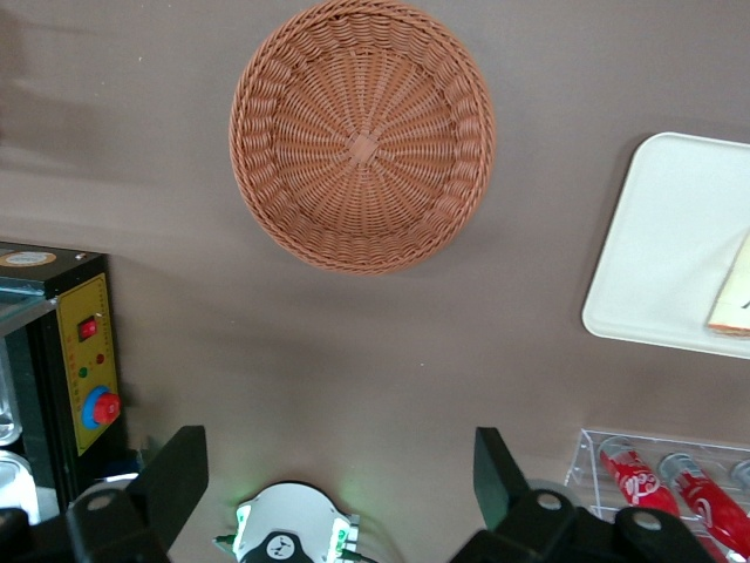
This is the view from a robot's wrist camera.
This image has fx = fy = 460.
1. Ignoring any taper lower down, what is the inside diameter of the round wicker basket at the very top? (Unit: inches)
11
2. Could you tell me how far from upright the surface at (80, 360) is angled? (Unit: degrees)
1
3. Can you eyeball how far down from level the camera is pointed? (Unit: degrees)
70
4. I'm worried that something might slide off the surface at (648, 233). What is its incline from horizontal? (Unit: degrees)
0
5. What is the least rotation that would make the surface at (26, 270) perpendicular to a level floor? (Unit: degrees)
1
